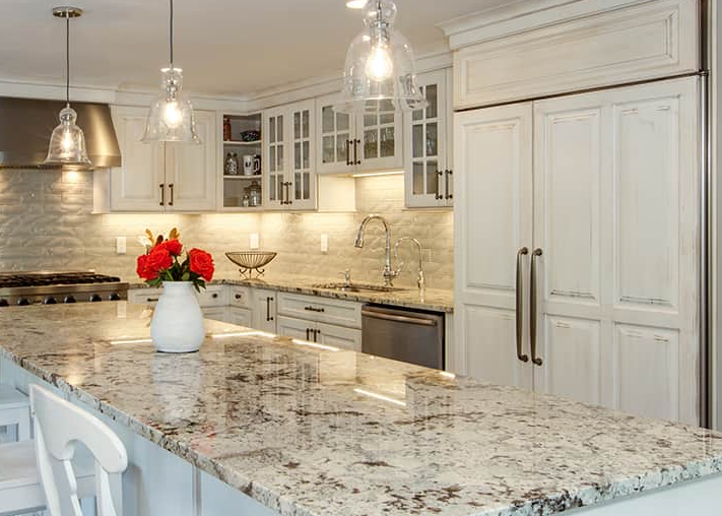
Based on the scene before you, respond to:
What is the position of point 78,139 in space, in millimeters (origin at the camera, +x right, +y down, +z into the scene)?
(-1285, -538, 3845)

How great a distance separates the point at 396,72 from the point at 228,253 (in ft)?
14.8

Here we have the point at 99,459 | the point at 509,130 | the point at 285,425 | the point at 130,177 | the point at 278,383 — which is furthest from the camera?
the point at 130,177

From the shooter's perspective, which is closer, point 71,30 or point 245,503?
point 245,503

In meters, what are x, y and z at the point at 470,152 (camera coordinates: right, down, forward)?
(0.54, -0.51, 4.22)

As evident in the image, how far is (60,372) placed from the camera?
91.4 inches

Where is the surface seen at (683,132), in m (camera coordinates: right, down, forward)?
(1.20, -0.47, 3.24)

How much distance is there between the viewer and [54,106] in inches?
224

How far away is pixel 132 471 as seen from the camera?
2.55m

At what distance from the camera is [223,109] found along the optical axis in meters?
6.47

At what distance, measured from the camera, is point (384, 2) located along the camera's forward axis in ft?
7.00

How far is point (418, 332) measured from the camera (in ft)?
14.7

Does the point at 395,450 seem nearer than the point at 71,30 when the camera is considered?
Yes

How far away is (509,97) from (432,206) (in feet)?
2.93

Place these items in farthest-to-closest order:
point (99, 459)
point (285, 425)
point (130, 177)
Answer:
point (130, 177), point (285, 425), point (99, 459)

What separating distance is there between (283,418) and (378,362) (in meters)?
0.79

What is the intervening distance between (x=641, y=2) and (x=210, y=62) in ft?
8.70

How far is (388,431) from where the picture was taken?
1.70 meters

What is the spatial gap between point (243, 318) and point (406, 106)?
413cm

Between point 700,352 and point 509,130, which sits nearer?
point 700,352

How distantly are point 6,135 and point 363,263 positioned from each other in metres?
2.48

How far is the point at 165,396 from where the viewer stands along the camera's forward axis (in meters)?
2.02

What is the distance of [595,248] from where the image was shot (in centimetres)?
359
